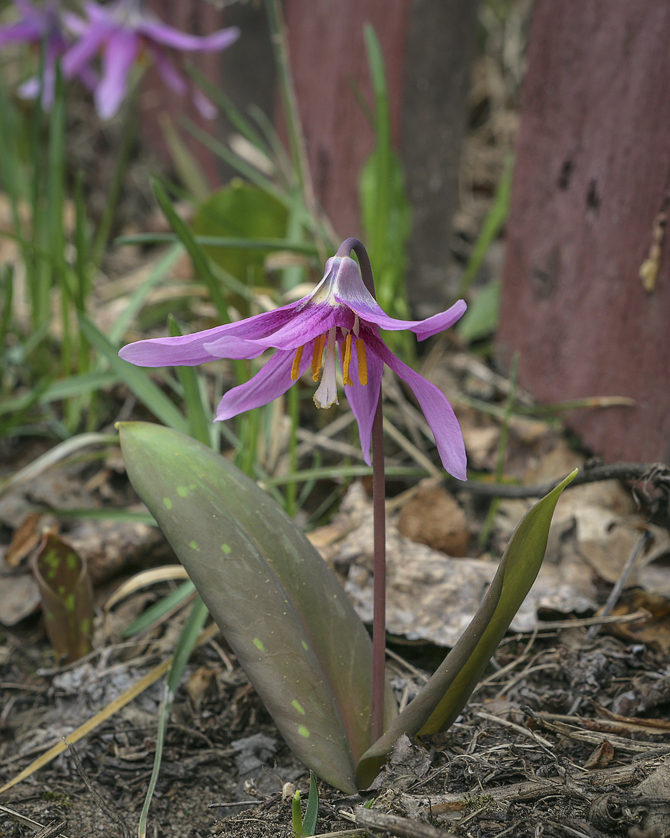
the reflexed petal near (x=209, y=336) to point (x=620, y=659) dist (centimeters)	16
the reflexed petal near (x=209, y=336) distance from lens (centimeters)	27
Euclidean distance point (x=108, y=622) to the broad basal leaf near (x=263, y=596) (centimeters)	11
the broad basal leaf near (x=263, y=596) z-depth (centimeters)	30
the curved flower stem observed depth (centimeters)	28
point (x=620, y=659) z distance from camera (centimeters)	34
